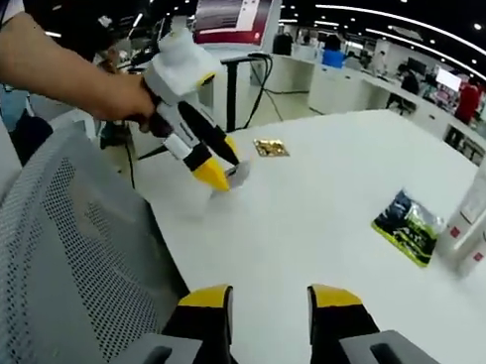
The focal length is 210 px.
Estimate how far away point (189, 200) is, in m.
0.300
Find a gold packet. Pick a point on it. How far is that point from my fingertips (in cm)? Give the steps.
Where the fingertips would meet: at (287, 281), depth ≈ 12.8 cm
Gold packet: at (266, 147), depth ≈ 44.3 cm
Forward = object depth - fingertip depth = 44.3 - 12.8 = 31.5 cm
Right of the fingertips ≈ -1.8 cm
Down from the fingertips ≈ -15.9 cm
Distance = sqrt(forward^2 + right^2 + down^2) = sqrt(31.5^2 + (-1.8)^2 + (-15.9)^2) = 35.3 cm
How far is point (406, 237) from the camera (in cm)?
28.0
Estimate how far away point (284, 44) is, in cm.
292.1
